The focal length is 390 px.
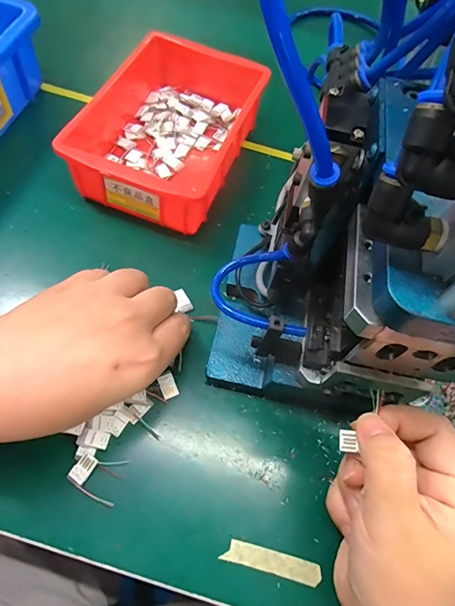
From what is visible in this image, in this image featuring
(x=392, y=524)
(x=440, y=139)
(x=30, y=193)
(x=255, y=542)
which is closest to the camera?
(x=440, y=139)

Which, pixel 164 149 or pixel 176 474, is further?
pixel 164 149

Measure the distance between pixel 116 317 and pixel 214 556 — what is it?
0.541 ft

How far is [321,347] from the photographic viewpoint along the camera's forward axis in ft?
0.851

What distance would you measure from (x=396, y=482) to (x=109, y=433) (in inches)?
7.22

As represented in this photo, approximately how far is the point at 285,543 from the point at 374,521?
0.093m

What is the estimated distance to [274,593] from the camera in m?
0.241

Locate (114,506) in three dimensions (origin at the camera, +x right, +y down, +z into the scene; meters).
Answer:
(-0.074, 0.132, 0.253)

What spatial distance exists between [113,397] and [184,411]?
82 mm

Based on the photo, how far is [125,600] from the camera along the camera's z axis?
0.454 metres

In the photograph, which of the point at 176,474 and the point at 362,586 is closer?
the point at 362,586

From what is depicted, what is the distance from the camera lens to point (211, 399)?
0.293 m

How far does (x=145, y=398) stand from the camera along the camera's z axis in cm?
28.2

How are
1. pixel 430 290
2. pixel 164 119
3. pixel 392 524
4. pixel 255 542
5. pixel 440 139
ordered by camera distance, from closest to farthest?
1. pixel 440 139
2. pixel 430 290
3. pixel 392 524
4. pixel 255 542
5. pixel 164 119

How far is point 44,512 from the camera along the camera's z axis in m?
0.250

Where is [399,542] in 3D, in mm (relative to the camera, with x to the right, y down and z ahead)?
(81, 113, 183)

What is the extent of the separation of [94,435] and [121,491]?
41mm

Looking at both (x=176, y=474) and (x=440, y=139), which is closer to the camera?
(x=440, y=139)

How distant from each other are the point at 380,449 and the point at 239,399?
0.122m

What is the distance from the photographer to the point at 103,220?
37.0cm

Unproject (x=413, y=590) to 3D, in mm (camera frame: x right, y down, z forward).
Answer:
(86, 133, 180)

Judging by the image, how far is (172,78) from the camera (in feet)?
1.431

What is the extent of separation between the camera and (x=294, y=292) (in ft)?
0.985
